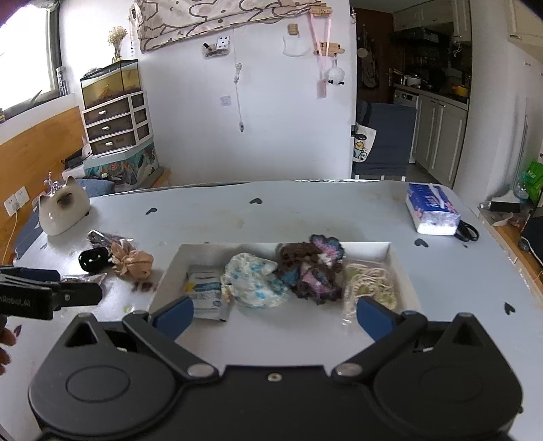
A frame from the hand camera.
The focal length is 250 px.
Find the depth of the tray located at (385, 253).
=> Looks like 35 cm.
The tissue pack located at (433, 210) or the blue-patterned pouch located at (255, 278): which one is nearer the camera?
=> I'd say the blue-patterned pouch.
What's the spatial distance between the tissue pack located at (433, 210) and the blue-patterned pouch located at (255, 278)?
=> Around 34 cm, point to point.
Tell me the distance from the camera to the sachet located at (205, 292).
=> Estimated at 34 cm.
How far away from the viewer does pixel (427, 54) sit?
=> Approximately 216 cm.
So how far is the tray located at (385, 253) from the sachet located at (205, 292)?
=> Estimated: 27 cm.
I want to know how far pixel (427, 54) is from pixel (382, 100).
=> Just about 98 cm.
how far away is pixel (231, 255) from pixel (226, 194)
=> Approximately 27 cm.
